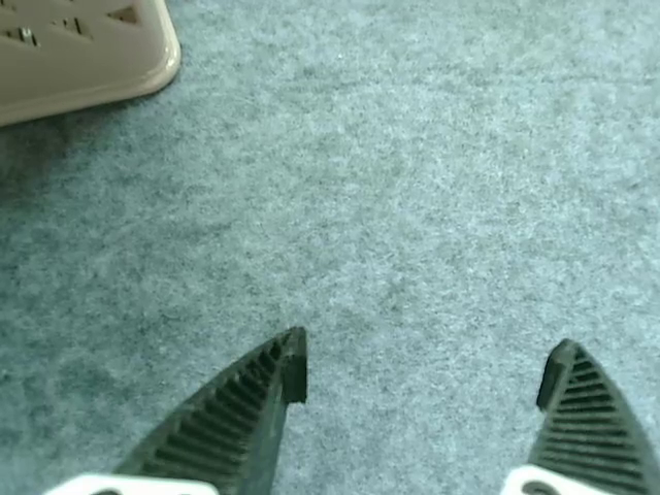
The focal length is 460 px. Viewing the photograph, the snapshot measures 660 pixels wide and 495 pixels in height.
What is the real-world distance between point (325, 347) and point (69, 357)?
8.2 centimetres

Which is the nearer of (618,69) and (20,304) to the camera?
(20,304)

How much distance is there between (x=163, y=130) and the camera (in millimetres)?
177

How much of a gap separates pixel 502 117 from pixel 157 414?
173 mm

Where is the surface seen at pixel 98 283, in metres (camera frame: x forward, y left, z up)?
(0.158, 0.083, -0.012)

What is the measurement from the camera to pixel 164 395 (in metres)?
0.151

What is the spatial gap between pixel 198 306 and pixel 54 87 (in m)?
0.096

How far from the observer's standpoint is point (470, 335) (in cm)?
16.8

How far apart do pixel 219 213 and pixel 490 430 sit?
4.83 inches

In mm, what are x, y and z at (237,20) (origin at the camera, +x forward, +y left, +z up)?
(196, 45, 95)

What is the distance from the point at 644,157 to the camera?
0.198 metres

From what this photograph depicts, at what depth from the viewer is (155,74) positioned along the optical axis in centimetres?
17.9

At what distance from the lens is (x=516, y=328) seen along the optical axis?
6.75 inches

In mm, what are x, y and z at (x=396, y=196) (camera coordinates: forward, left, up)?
(179, -20, 20)

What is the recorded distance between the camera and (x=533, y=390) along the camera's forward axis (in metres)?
0.168

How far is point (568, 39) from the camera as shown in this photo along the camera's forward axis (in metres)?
0.211

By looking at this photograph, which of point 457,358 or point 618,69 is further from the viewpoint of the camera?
point 618,69

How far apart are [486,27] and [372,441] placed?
7.05 inches

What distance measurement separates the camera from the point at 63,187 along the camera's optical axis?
0.165 m
